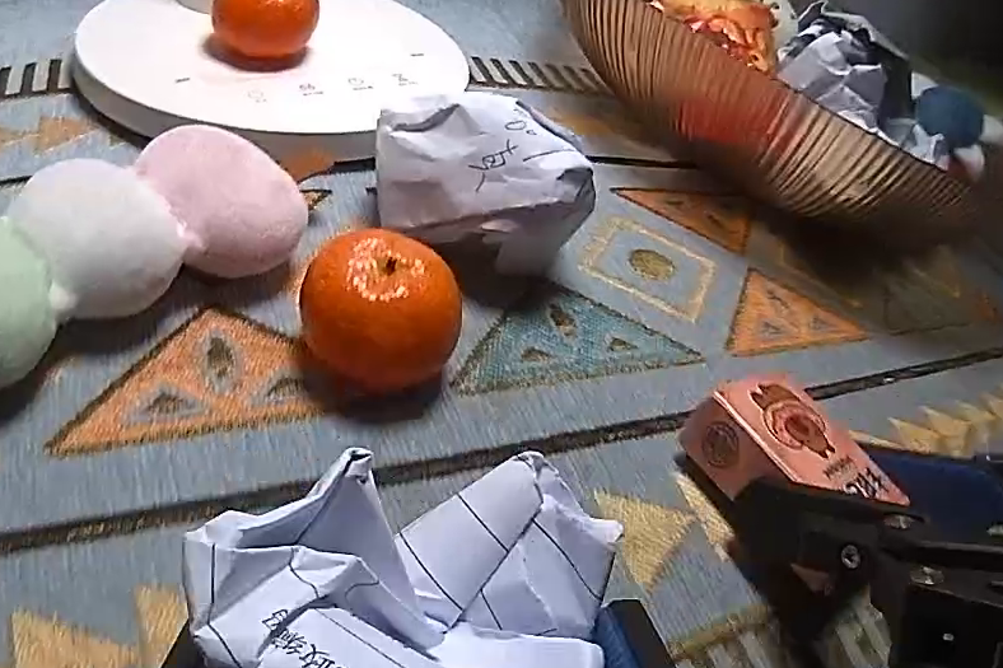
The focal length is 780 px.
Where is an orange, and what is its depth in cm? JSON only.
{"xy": [382, 308], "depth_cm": 17.3}
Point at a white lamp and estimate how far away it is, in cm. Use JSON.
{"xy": [141, 61], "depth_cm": 24.6}
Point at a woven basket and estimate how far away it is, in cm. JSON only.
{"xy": [736, 118], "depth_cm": 24.7}
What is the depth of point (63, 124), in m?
0.242
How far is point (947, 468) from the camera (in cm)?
16.9
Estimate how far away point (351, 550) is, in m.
0.105
